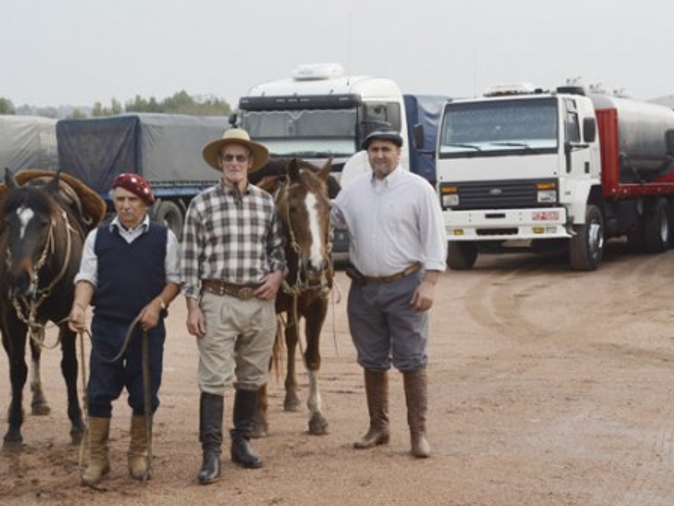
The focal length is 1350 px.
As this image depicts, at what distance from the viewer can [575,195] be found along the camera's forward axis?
20.9 m

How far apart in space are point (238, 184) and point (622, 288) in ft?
40.9

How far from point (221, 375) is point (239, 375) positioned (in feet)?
0.99

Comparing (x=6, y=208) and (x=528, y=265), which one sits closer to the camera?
(x=6, y=208)

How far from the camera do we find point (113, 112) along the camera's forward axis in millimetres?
57868

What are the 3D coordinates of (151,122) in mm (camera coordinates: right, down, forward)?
(-3729, -2614, 27348)

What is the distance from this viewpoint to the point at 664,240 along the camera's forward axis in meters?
26.4

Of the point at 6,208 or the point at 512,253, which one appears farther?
the point at 512,253

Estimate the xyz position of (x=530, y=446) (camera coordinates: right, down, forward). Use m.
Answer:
(1.23, 1.23, 8.59)

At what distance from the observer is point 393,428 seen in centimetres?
930

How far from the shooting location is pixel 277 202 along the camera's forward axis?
880 centimetres

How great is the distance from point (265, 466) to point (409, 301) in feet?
4.33

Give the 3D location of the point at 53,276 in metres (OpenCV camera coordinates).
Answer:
(-1.82, 0.15, 8.78)

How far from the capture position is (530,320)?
1597 cm

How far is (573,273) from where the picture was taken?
848 inches

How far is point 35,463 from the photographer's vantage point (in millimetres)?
8459

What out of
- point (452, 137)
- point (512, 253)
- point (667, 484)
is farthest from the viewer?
point (512, 253)

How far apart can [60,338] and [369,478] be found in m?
2.56

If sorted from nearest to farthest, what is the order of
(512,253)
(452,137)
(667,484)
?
(667,484)
(452,137)
(512,253)

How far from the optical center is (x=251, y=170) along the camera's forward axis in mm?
8370

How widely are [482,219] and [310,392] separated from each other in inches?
477

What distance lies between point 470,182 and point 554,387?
33.7 feet

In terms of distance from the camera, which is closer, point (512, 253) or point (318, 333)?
point (318, 333)
